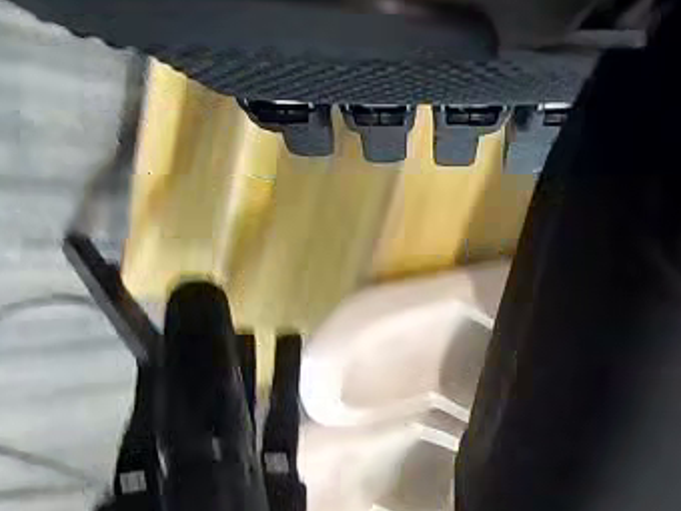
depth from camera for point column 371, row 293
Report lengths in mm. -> The camera is 344 mm from point column 371, row 293.
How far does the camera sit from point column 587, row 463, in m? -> Roughly 0.048 m.
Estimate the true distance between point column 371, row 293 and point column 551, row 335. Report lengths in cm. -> My estimate is 29.3 cm.
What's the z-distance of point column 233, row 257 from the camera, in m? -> Close to 0.515 m.
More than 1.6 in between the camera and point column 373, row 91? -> yes
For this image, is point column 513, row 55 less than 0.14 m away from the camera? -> yes
